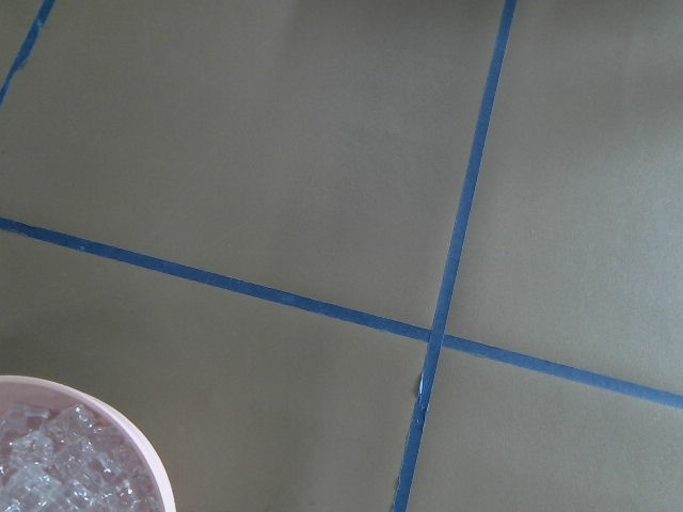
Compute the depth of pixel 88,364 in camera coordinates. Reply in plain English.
Looking through the camera, pixel 88,364 is about 0.371 m away.
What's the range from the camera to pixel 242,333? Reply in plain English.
The distance between the lens and pixel 242,333 is 0.381 m.
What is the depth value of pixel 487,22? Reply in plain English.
In camera coordinates, pixel 487,22 has a depth of 0.452 m.
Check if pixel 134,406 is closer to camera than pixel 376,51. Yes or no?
yes
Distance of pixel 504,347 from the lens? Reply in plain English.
Seen from the camera, pixel 504,347 lies at a depth of 0.387 m.
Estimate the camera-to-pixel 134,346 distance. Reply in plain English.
Pixel 134,346 has a depth from the camera of 0.376 m.
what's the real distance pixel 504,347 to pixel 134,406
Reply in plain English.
A straight line from pixel 504,347 to pixel 134,406 would be 0.284 m long.
